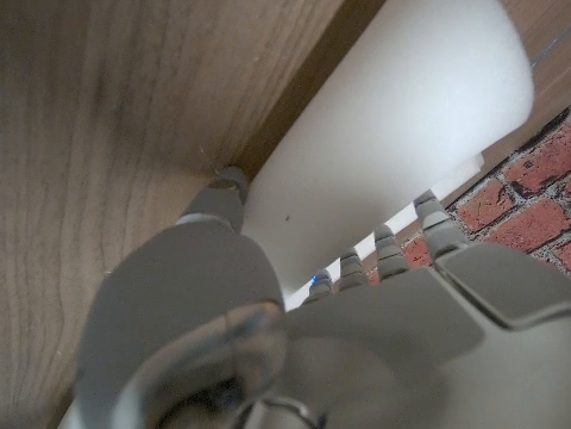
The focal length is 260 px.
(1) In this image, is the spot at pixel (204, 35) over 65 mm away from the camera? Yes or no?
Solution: Yes
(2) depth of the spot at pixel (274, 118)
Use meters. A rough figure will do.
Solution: Around 0.14 m
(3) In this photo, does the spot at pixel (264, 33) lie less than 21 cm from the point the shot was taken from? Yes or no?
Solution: Yes
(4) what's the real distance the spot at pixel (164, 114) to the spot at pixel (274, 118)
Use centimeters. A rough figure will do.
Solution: Around 5 cm
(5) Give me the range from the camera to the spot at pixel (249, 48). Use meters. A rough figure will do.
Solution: Around 0.11 m
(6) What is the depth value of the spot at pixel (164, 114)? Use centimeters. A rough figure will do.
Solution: Around 11 cm
